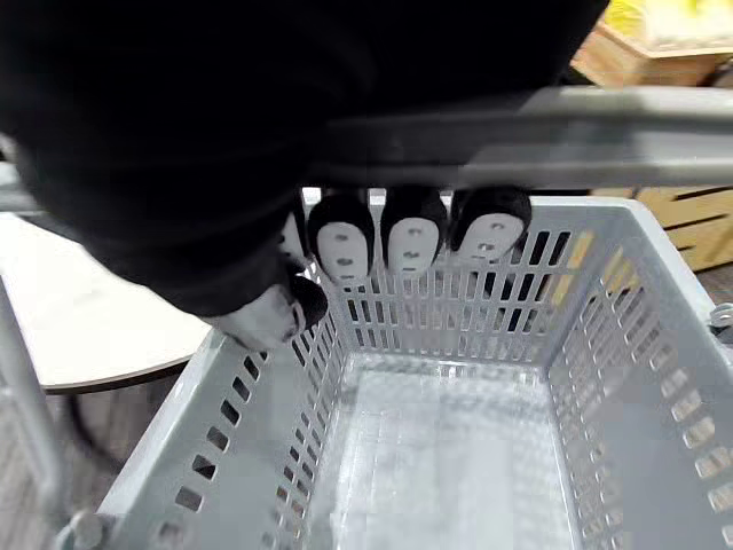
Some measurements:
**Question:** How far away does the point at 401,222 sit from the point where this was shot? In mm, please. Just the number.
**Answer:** 76

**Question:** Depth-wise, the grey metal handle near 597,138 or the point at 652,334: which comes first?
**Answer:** grey metal handle near 597,138

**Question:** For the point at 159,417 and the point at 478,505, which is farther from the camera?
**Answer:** point at 478,505

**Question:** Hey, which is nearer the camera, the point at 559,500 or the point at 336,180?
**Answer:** point at 336,180

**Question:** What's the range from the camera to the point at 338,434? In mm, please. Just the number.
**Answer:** 340

